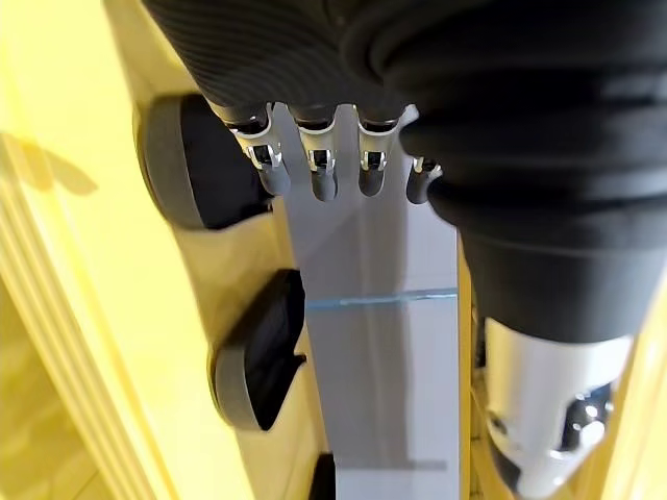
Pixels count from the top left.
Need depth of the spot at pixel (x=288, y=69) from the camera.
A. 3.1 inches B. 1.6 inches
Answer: A. 3.1 inches
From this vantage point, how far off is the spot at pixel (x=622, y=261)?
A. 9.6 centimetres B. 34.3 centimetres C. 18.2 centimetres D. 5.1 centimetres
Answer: D. 5.1 centimetres
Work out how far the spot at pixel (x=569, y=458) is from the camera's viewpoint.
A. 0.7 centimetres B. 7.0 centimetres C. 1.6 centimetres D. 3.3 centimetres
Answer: B. 7.0 centimetres
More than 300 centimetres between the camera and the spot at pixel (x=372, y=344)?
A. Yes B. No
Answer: B. No
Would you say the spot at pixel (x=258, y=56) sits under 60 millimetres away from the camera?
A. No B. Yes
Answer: A. No
